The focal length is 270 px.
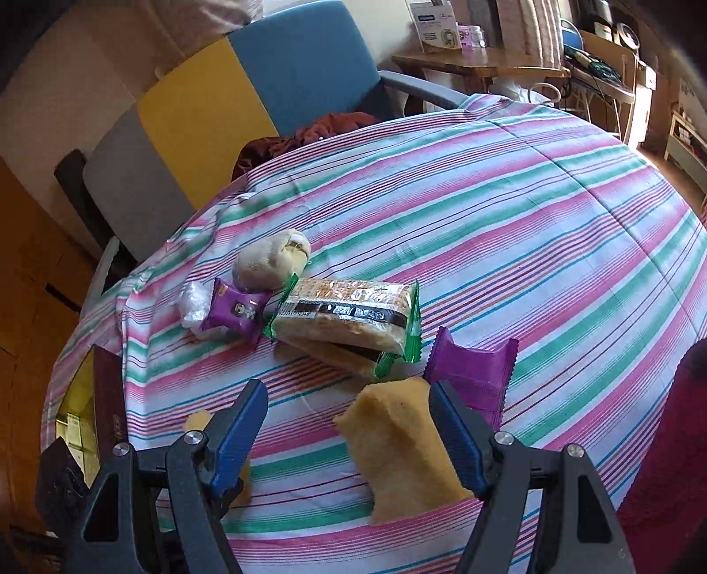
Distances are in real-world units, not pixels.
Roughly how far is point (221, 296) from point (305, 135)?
0.384 meters

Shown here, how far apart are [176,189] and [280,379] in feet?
2.828

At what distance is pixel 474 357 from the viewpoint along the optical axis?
14.2 cm

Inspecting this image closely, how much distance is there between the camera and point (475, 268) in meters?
0.210

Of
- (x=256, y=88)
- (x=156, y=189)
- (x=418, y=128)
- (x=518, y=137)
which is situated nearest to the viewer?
(x=518, y=137)

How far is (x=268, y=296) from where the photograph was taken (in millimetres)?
255

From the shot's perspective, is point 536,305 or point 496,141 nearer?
point 536,305

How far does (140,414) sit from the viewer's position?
0.236 m

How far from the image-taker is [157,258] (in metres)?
0.447

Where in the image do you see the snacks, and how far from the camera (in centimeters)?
(348, 318), 16.9 centimeters

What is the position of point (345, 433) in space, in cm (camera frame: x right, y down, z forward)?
(-0.1, 6.5, 13.1)

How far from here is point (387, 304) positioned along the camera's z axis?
0.560 feet

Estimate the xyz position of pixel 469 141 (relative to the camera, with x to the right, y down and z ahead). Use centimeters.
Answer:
(17.2, -23.6, 30.2)

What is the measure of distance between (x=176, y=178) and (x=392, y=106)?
74.3 centimetres

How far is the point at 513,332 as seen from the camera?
0.173 metres

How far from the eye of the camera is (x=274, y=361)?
22.4 cm

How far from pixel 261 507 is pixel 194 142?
0.924 m

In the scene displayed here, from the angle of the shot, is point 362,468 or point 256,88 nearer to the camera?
point 362,468
